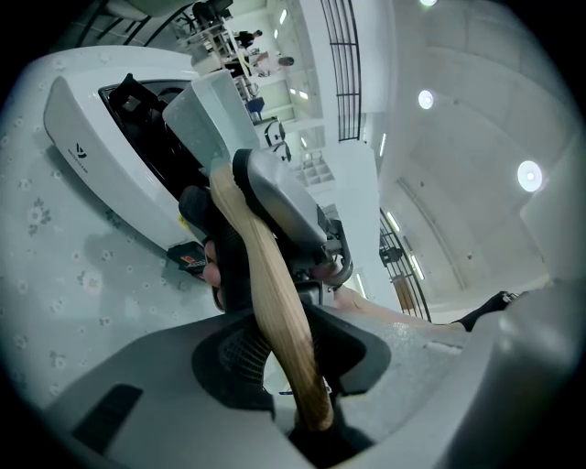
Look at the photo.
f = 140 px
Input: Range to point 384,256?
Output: 368.0 centimetres
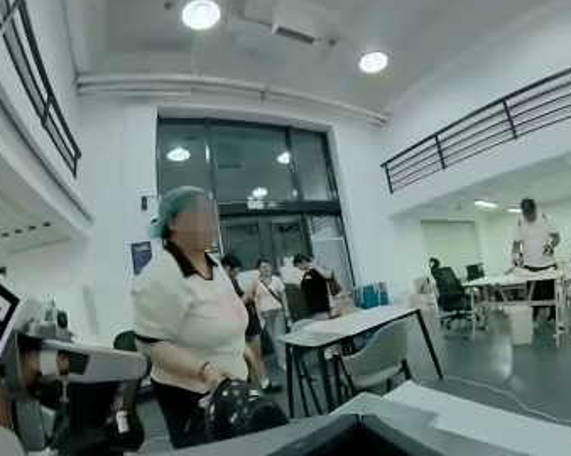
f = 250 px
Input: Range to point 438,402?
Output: 42.8 centimetres
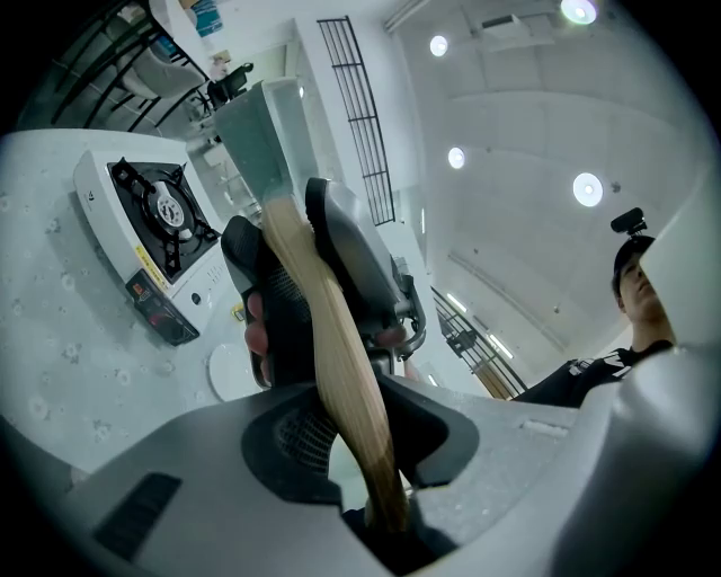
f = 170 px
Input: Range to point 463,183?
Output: 355.2 centimetres
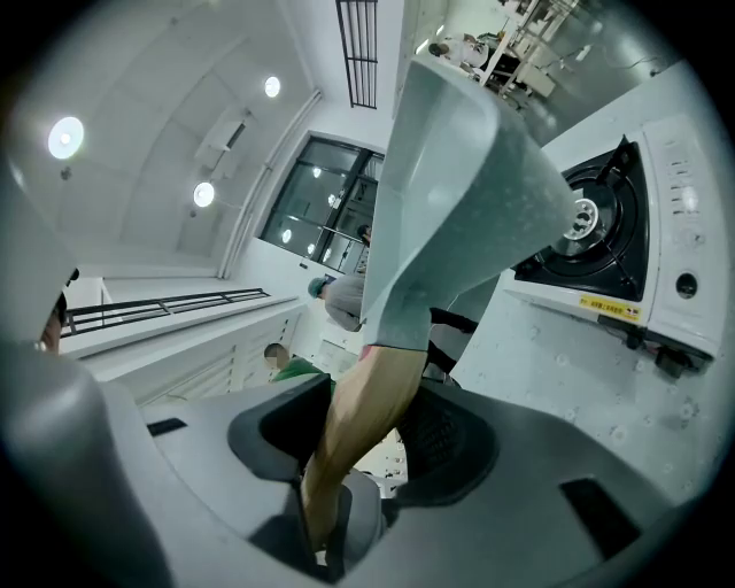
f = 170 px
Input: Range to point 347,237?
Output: 401.5 centimetres
